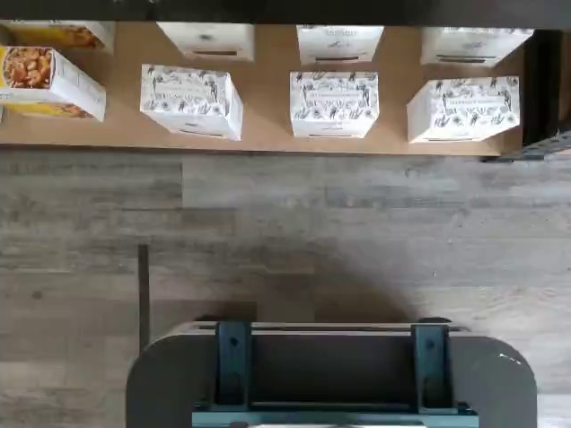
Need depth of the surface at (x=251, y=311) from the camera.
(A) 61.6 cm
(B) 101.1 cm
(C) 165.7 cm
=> (B) 101.1 cm
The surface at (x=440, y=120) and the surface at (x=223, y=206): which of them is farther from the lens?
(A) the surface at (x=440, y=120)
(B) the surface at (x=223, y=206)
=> (B) the surface at (x=223, y=206)
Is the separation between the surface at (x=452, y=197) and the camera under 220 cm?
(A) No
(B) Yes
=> (B) Yes
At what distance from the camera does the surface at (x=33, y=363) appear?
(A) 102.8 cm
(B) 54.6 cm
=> (A) 102.8 cm
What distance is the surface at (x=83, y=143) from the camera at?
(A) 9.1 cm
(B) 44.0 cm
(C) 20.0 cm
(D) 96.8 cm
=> (D) 96.8 cm
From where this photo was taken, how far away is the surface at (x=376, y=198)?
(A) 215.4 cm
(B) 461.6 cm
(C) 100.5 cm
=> (C) 100.5 cm
